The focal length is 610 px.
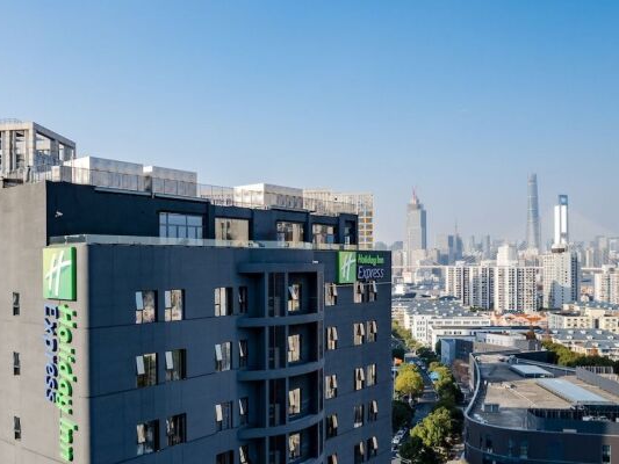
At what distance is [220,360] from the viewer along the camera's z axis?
97.8 ft

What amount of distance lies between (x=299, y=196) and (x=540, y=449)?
1832 inches

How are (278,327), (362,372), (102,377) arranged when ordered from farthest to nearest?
(362,372) > (278,327) > (102,377)

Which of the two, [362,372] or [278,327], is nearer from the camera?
[278,327]

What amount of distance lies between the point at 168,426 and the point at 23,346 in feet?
24.5

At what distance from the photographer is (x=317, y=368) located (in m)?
33.6

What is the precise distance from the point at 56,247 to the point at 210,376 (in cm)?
940

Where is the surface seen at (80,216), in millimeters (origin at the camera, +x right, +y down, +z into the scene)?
(-10315, -705, 27532)

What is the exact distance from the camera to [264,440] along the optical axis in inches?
1223

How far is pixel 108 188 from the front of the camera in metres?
29.2

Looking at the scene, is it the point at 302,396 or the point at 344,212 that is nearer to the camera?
the point at 302,396

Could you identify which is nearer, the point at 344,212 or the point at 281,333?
the point at 281,333

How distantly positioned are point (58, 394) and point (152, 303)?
5.23m

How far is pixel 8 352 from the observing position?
28362 mm

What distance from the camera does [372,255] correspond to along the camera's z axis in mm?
41851

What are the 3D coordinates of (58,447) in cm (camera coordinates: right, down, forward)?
(-1053, 905, 2564)

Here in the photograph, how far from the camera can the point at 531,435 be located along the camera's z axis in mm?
67897

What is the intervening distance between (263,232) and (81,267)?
44.6 ft

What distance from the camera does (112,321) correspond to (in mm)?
25092

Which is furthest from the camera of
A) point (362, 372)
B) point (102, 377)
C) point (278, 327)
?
point (362, 372)

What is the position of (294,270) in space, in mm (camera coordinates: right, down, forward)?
(-800, 2072, 32213)

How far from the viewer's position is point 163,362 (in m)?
27.0

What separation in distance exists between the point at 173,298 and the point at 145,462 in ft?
23.3
